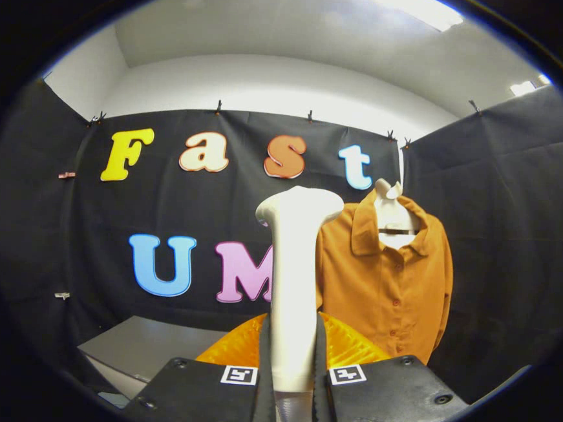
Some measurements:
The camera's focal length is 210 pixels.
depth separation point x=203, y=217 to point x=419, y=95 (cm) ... 56
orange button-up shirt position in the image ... x=387, y=280
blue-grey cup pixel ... not in view
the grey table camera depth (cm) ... 31
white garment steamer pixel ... x=295, y=273
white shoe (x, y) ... no white shoe visible
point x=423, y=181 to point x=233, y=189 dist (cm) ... 105
